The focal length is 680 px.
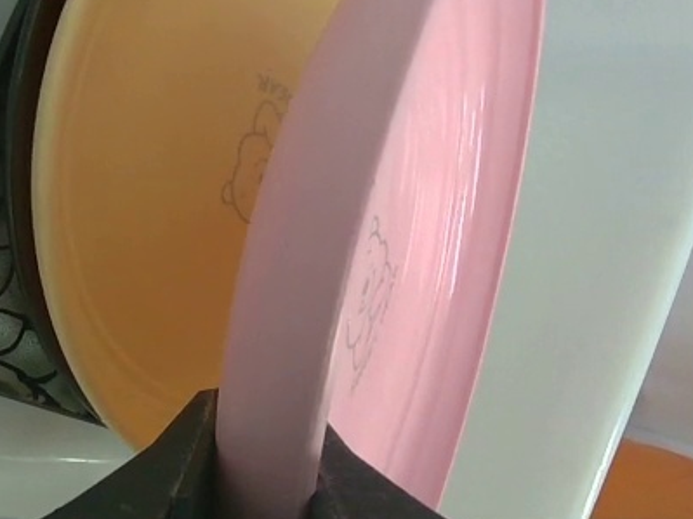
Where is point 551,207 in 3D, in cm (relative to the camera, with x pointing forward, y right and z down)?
(35.3, 9.9, -2.5)

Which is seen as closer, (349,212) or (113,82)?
(349,212)

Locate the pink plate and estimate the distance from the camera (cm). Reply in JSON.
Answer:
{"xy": [414, 252], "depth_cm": 22.7}

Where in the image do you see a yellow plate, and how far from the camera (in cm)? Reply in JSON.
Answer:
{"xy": [172, 200], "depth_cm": 17.4}

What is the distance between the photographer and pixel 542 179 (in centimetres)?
35.7

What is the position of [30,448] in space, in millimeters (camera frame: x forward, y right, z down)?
(207, -103, 61)

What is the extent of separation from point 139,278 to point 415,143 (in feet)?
0.298

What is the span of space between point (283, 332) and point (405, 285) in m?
0.132

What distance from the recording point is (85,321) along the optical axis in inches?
6.04

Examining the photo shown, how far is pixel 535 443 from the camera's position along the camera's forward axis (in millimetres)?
328

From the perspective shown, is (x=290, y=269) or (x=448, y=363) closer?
(x=290, y=269)

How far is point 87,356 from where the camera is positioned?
154mm

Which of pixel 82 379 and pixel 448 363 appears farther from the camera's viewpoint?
pixel 448 363

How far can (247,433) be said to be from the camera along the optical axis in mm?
99

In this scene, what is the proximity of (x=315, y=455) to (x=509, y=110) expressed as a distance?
173 millimetres

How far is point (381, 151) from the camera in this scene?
9.3cm

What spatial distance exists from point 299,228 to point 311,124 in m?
0.016

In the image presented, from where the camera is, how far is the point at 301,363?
0.309 ft

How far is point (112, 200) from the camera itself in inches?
6.14
